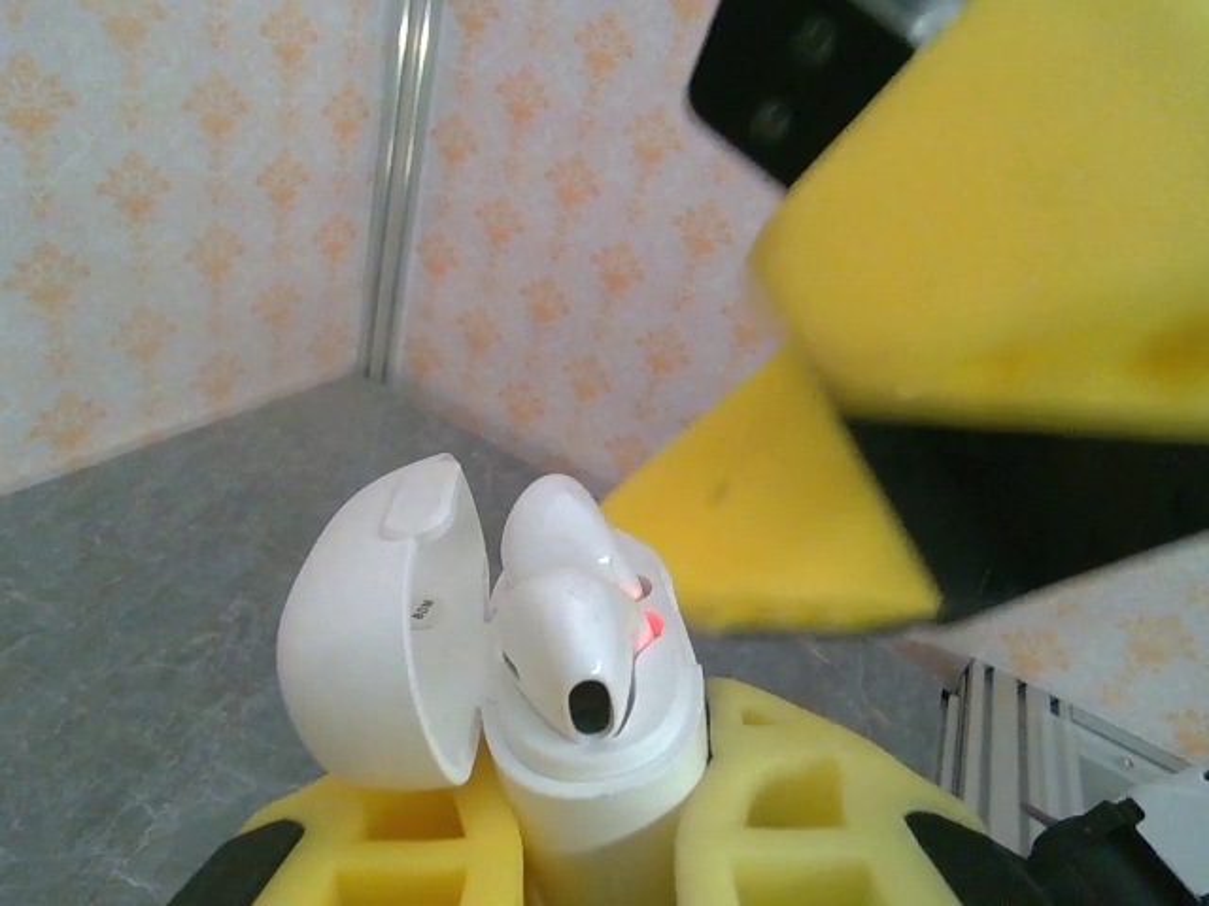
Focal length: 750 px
[request] With left and right reversed by mistake, which of the lid or the white earbud located at (563, 623) would be picked as 'the one on the right'? Return JSON.
[reply] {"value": "the lid"}
[request] If you subtract the horizontal image position of the lid from that of the white earbud located at (563, 623), measured from the left edge, is the result positive? Return JSON.
[reply] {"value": "yes"}
